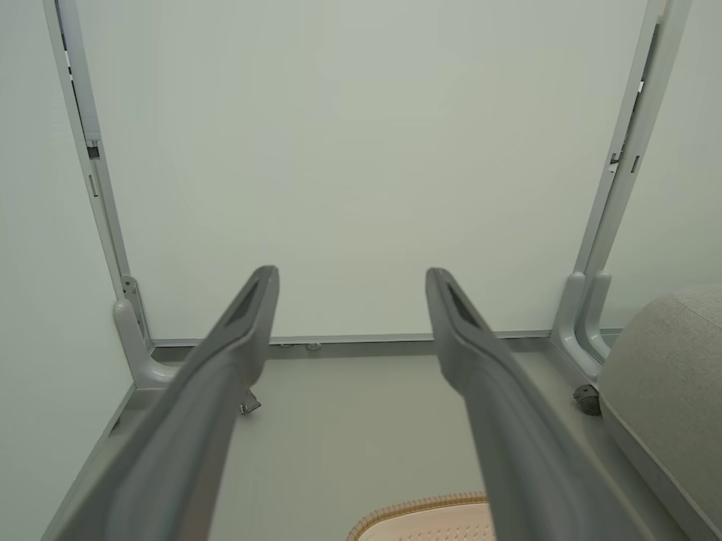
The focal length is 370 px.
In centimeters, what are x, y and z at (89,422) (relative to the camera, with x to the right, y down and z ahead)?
(-41.2, 23.3, 53.3)

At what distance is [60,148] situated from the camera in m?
0.46

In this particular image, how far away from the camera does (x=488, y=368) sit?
0.249 ft

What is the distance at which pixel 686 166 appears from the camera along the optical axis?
0.77m

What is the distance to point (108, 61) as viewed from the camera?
0.55 meters

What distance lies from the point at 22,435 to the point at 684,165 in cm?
120.2

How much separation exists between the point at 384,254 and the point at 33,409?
606mm

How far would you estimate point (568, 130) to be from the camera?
70.4cm

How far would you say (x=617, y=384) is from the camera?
637mm

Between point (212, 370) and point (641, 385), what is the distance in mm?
715

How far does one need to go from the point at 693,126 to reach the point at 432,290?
94.5 centimetres

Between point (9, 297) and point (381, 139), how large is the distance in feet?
1.92

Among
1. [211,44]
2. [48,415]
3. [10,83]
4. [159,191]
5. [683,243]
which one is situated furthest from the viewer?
[683,243]

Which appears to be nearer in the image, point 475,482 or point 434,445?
point 475,482

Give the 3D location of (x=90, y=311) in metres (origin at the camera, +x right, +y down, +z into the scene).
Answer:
(-0.412, 0.063, 0.534)

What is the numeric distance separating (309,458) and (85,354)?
405 millimetres

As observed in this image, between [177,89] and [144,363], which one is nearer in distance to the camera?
[177,89]

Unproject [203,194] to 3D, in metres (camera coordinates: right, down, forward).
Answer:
(-0.293, -0.141, 0.667)

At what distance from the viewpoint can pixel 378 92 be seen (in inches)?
24.83

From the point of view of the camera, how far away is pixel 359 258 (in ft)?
2.52

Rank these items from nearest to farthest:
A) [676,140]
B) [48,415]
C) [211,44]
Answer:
1. [48,415]
2. [211,44]
3. [676,140]

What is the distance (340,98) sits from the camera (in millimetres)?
626

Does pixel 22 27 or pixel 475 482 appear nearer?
pixel 22 27
